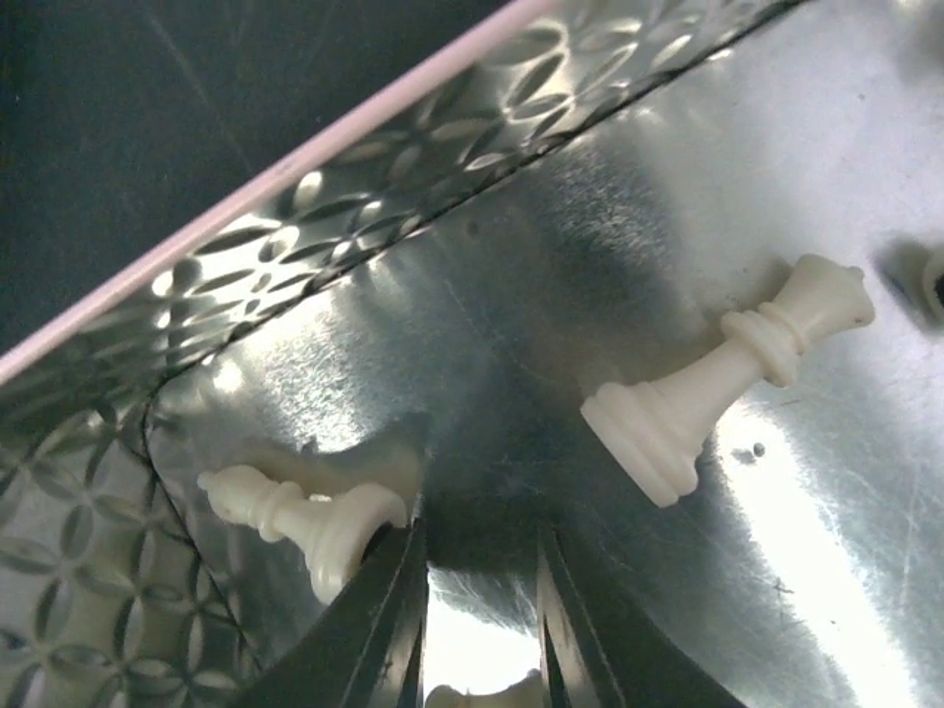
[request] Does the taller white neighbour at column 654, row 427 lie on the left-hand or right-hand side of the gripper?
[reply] right
